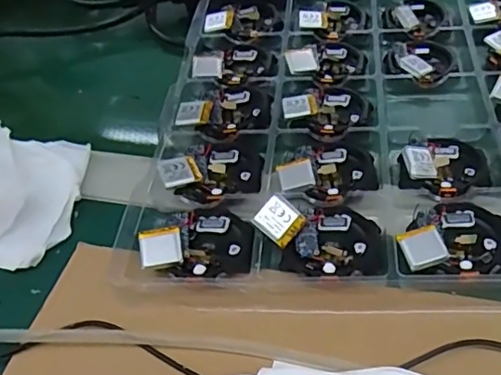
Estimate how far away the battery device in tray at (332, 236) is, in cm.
29.4
